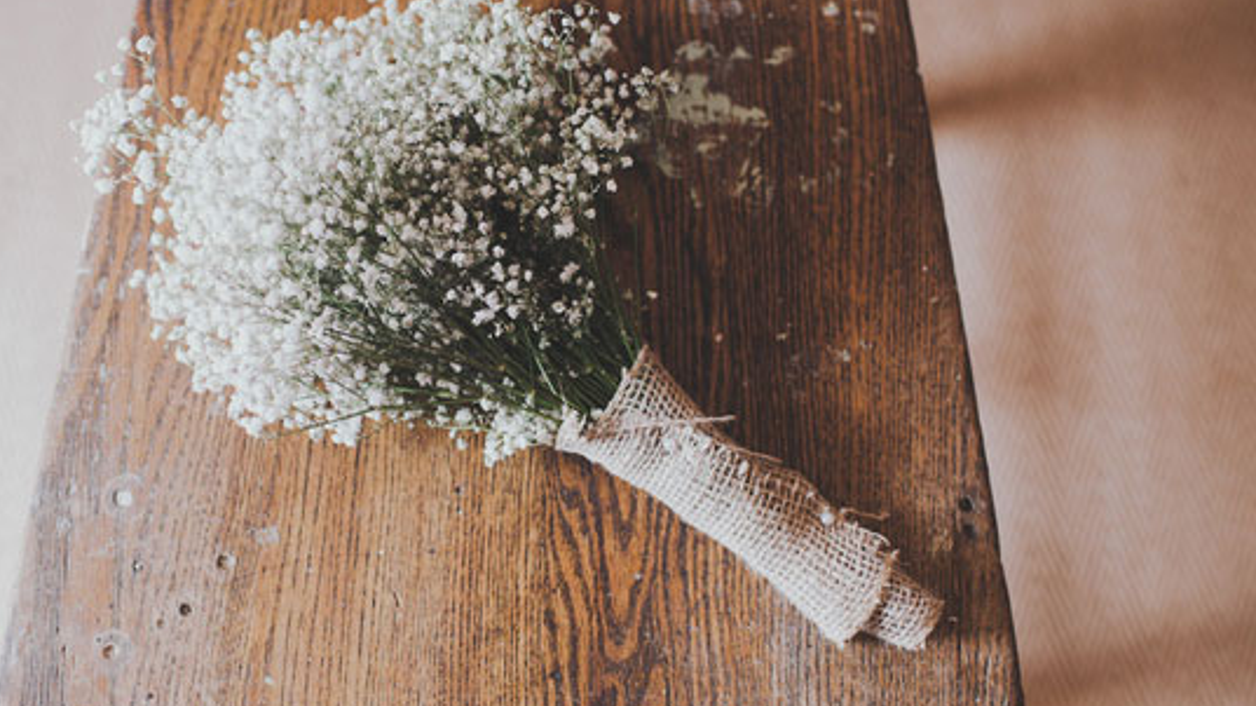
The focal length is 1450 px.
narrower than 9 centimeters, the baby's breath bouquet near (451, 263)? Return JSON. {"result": false}
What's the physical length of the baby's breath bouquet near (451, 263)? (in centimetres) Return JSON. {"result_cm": 36.0}
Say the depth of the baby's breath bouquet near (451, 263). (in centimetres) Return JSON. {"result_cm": 52.4}
